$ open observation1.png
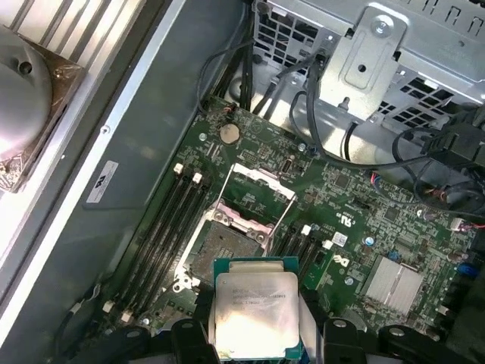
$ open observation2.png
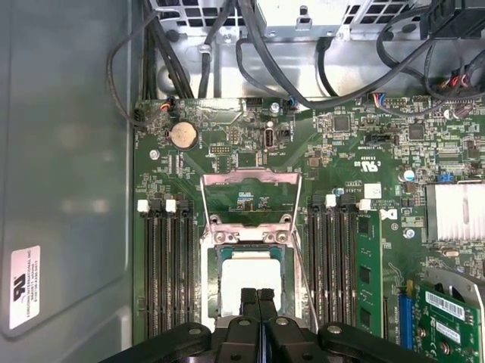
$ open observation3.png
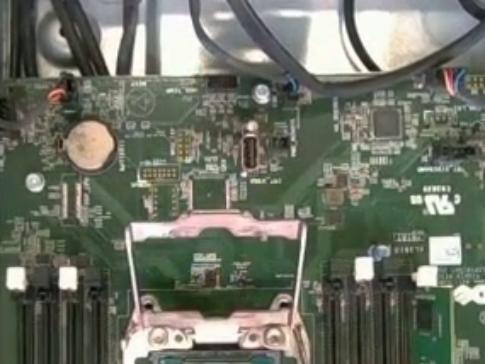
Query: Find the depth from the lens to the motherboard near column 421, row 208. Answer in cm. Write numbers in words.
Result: twenty-eight centimetres
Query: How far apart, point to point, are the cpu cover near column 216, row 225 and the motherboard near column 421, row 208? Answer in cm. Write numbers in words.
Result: eight centimetres
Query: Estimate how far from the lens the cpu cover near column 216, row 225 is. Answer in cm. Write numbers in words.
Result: twenty-eight centimetres
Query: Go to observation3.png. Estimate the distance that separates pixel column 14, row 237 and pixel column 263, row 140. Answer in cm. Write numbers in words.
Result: eleven centimetres
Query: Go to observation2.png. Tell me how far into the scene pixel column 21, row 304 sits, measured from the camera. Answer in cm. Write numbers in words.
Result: twelve centimetres
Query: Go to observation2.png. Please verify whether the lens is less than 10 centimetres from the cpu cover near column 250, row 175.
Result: no
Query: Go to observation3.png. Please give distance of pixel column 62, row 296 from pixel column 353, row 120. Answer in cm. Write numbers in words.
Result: fourteen centimetres
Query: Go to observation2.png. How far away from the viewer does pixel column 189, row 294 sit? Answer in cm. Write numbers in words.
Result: twenty-three centimetres
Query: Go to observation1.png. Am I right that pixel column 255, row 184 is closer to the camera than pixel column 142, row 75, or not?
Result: no
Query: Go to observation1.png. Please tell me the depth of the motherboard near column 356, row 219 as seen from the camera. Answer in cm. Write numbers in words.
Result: thirty centimetres
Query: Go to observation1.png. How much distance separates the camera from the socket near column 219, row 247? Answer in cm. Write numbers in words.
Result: thirty centimetres
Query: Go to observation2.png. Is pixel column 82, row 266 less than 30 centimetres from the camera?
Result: yes
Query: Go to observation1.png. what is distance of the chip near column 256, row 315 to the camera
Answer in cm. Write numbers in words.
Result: fifteen centimetres
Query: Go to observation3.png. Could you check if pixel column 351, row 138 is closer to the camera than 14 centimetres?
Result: no
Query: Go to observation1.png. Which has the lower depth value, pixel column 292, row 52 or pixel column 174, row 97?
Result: pixel column 174, row 97
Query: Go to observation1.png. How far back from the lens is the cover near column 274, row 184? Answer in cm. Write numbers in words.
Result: thirty centimetres
